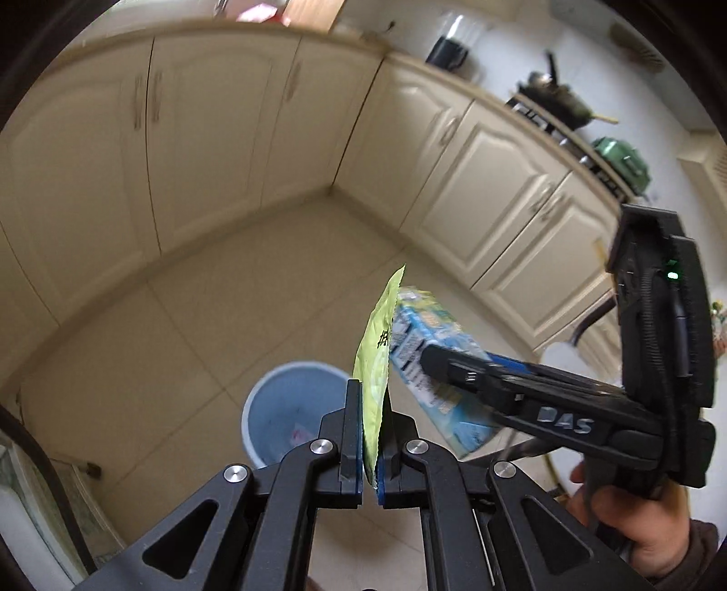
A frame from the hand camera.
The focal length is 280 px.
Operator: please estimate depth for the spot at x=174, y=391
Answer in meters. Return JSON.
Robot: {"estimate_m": 0.618}
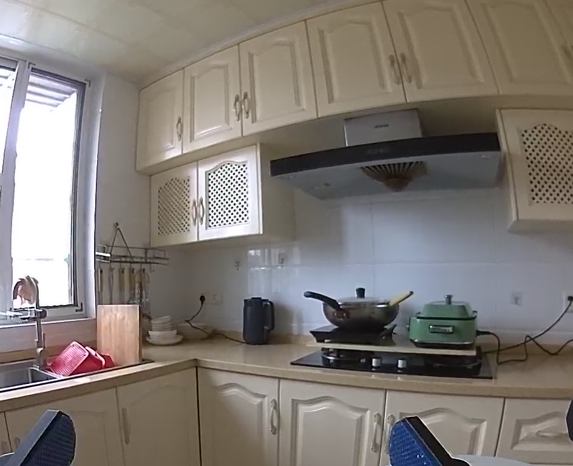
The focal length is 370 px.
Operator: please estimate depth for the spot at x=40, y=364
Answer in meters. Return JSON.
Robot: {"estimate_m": 1.186}
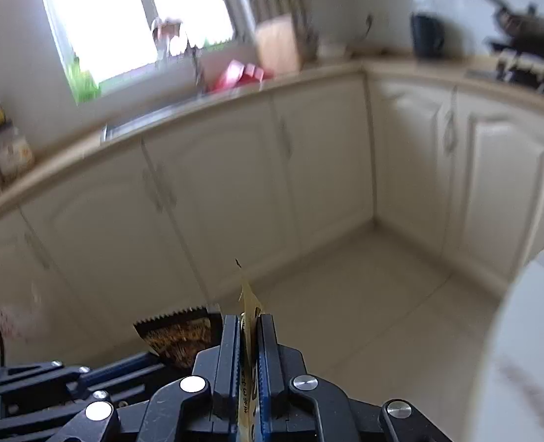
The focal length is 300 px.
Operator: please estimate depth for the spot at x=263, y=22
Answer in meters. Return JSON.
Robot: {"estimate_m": 1.249}
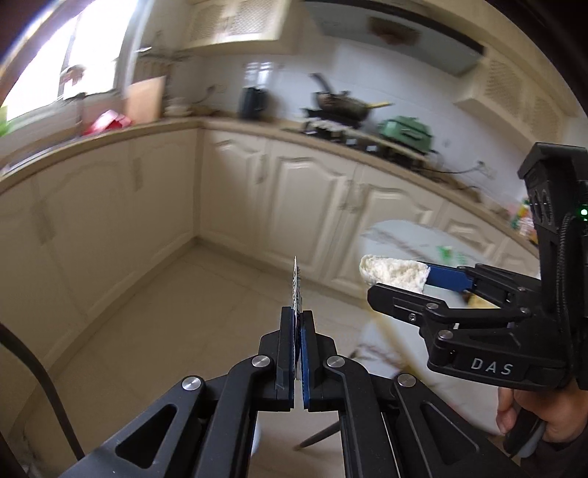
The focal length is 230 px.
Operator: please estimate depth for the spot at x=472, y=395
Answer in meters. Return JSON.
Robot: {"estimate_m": 0.147}
